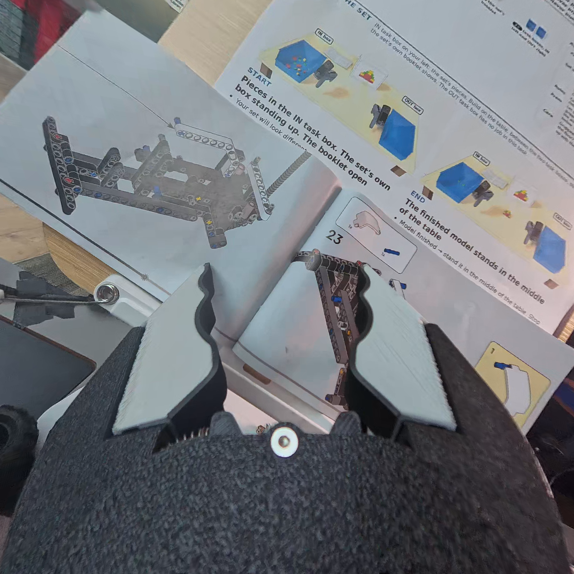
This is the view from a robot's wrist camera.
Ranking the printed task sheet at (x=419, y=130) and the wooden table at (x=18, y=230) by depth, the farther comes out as the wooden table.
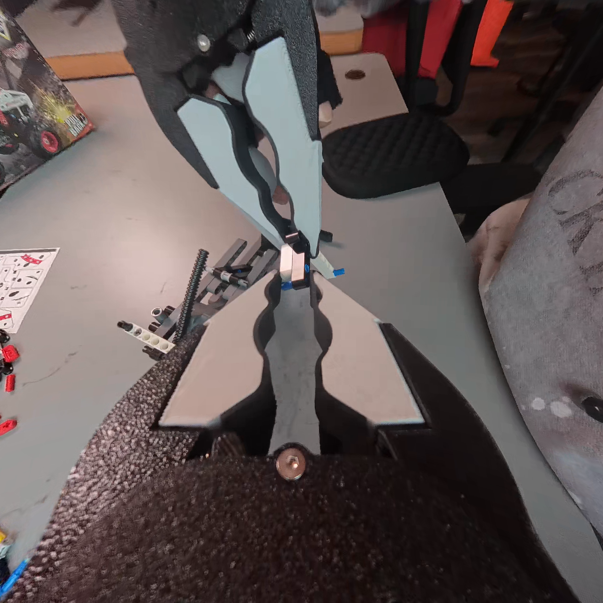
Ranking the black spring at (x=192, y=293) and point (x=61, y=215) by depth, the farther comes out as point (x=61, y=215).
